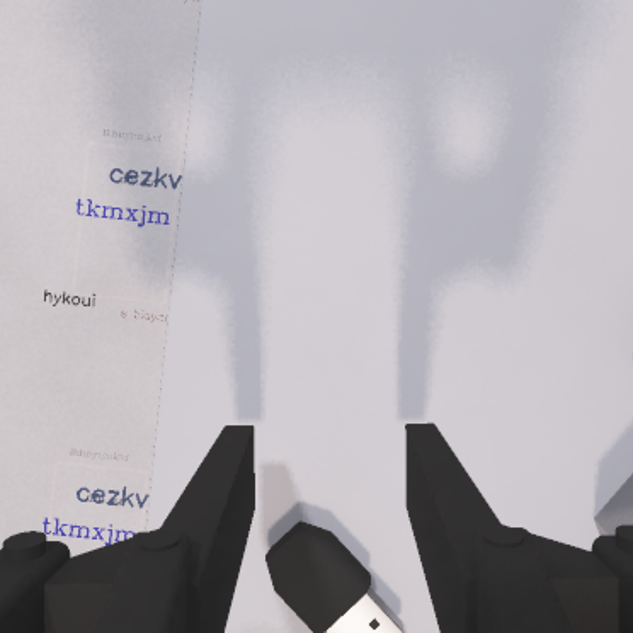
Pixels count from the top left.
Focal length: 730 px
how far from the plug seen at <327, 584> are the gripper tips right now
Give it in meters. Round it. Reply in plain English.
0.03 metres from the fingertips.
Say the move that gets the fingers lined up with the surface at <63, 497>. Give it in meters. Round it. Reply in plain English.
Jog 0.06 metres to the left and 0.01 metres down.
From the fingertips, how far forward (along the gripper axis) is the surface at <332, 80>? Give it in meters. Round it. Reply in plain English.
The surface at <332, 80>: 0.02 metres.
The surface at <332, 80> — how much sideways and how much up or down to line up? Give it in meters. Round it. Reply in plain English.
Approximately 0.00 metres to the right and 0.08 metres up.
